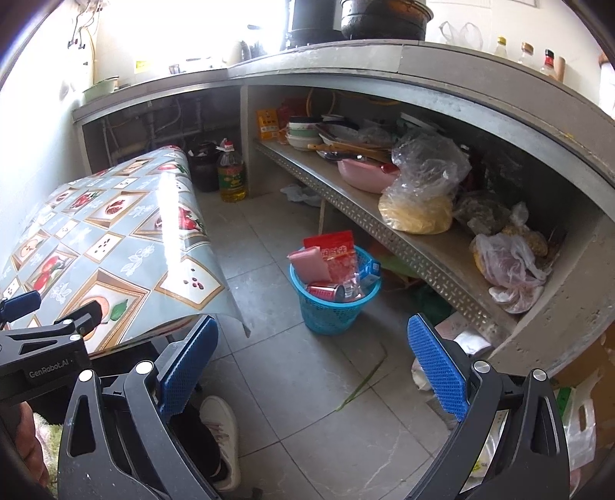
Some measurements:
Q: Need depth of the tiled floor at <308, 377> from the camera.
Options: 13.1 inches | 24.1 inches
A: 24.1 inches
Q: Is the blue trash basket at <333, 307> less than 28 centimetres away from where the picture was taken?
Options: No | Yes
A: No
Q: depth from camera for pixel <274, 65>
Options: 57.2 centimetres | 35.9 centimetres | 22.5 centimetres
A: 57.2 centimetres
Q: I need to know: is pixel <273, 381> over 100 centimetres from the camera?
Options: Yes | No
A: No
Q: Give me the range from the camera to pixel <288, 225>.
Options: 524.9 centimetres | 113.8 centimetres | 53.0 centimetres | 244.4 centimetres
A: 113.8 centimetres
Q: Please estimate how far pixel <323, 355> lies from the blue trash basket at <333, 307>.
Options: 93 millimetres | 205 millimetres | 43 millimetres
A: 205 millimetres
